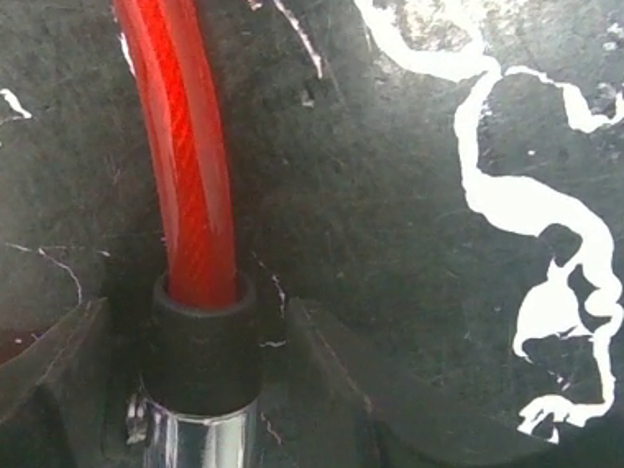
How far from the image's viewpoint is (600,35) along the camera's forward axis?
0.431ft

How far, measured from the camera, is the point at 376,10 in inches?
4.93

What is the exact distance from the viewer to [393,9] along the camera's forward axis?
12.5 centimetres

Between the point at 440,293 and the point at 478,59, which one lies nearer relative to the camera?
the point at 478,59

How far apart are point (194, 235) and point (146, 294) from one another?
0.03 m

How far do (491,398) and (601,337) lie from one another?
27 millimetres

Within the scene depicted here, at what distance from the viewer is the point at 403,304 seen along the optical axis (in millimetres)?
155

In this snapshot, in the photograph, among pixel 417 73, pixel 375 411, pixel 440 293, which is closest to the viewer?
pixel 375 411

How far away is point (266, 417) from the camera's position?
16.7cm

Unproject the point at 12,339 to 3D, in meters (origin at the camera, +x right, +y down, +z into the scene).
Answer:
(-0.066, 0.023, 0.150)

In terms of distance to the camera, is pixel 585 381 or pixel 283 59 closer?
pixel 283 59

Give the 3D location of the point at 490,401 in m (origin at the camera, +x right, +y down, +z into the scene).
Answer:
(0.039, 0.038, 0.169)

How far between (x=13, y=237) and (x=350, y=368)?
0.08 metres

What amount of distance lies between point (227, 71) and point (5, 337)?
0.253 ft

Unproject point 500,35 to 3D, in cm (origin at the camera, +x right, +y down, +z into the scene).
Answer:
(3.2, -3.5, 13.0)

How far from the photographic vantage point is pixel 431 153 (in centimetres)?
13.9

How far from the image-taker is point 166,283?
0.13 m

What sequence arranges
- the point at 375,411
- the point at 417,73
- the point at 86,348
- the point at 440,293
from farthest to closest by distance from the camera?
1. the point at 440,293
2. the point at 417,73
3. the point at 86,348
4. the point at 375,411

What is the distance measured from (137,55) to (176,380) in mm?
59

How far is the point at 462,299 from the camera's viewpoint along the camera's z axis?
0.509ft

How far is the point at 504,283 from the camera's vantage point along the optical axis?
154 mm

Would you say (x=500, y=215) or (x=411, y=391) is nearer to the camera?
(x=411, y=391)

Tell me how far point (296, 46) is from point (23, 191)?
0.06 metres
